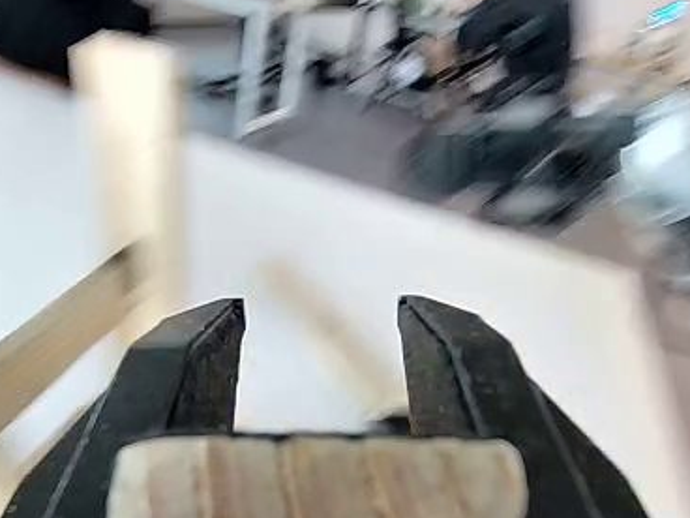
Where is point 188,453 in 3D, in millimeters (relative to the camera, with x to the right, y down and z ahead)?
(-15, 18, 52)

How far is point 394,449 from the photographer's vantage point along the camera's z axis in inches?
2.15

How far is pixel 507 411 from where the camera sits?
66 mm

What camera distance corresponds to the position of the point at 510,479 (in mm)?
56

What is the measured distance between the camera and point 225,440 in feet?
0.176

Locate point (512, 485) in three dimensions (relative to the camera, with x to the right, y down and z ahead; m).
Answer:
(0.016, 0.022, 0.055)

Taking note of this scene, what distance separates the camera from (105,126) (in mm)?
243

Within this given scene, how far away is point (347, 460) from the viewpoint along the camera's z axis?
53 mm

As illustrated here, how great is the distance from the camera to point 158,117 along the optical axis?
0.232 metres

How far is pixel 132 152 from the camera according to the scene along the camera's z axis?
241 mm

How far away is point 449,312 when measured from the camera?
8.7 centimetres
